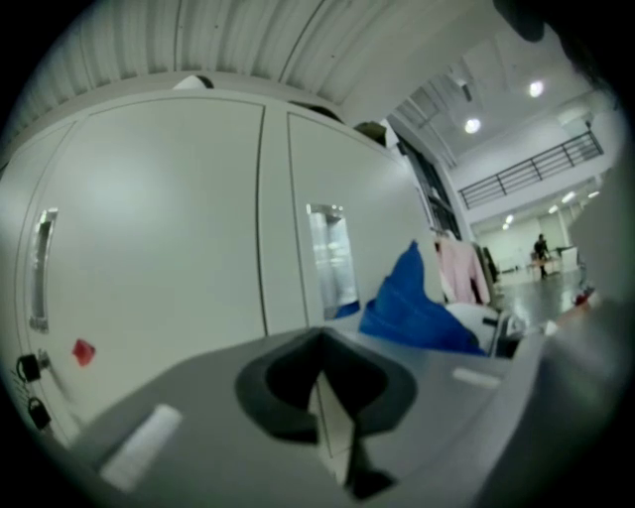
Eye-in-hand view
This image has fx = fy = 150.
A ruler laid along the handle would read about eleven centimetres.
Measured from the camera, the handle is thirteen centimetres away.
